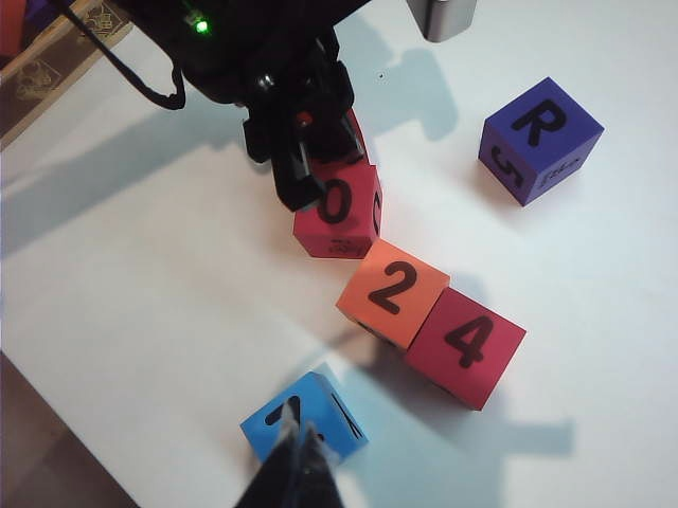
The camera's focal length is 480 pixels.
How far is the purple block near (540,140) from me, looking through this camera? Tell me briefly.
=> Close to 299mm.
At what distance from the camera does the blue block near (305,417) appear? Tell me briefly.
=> The blue block near (305,417) sits about 272mm away.
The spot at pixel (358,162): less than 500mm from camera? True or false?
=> True.
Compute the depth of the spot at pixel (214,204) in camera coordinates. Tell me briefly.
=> Around 382mm.
